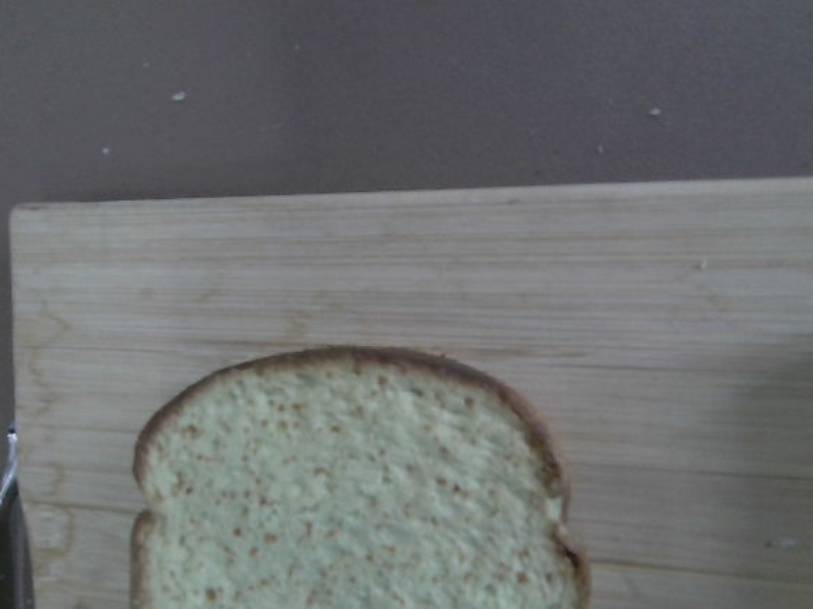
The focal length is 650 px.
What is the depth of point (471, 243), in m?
0.156
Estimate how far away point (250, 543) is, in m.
0.151
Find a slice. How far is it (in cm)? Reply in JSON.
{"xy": [359, 505], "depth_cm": 14.5}
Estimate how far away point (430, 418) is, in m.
0.141
